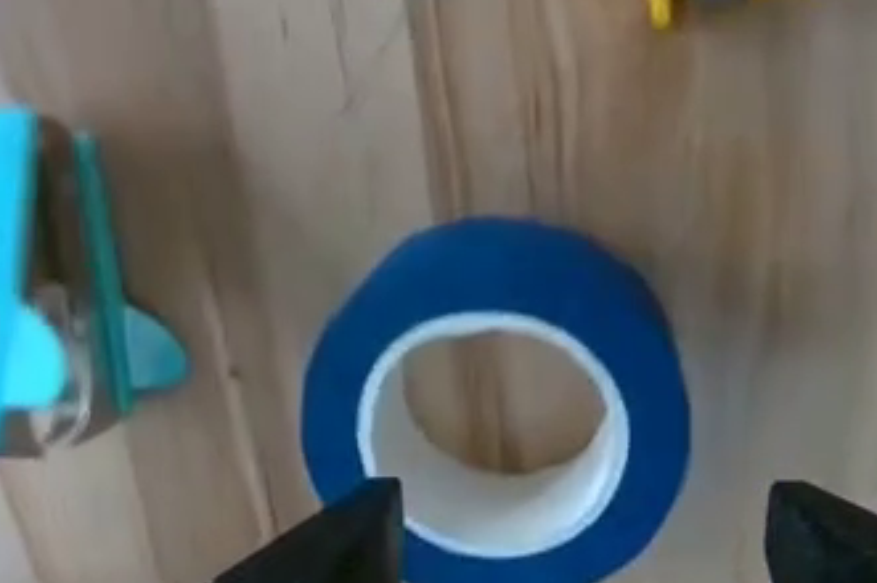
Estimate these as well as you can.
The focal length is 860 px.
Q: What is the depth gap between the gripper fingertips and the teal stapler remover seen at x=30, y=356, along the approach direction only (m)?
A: Looking down the gripper's axis, the fingertips are behind the teal stapler remover seen at x=30, y=356 by 0.022 meters.
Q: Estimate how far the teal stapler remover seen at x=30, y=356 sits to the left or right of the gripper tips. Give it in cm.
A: To line the gripper up with the teal stapler remover seen at x=30, y=356, it needs to move 8.0 centimeters left.
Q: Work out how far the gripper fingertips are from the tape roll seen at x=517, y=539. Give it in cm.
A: Distance from the claw tips to the tape roll seen at x=517, y=539 is estimated at 3.5 centimeters.
